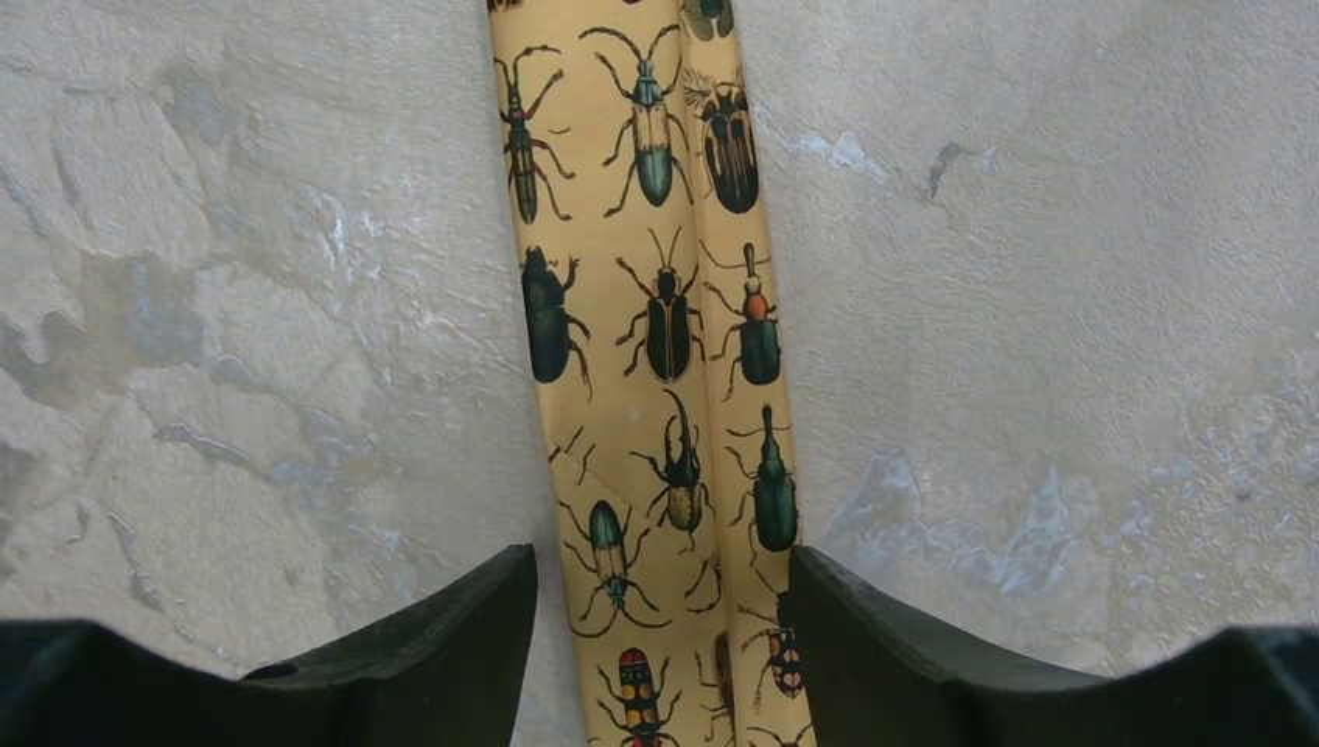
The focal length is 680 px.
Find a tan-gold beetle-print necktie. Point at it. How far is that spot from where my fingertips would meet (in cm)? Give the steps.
Where the fingertips would meet: pixel (660, 549), depth ≈ 14.6 cm
Tan-gold beetle-print necktie: pixel (624, 112), depth ≈ 12.5 cm
Ahead = object depth - fingertip depth = 12.5 - 14.6 = -2.1 cm
Right of the fingertips ≈ -0.6 cm
Down from the fingertips ≈ -8.6 cm
Straight-line distance = sqrt(ahead^2 + right^2 + down^2) = sqrt((-2.1)^2 + (-0.6)^2 + (-8.6)^2) = 8.9 cm
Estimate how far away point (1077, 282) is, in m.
0.142
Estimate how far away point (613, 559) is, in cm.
14.3
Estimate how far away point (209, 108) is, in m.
0.135
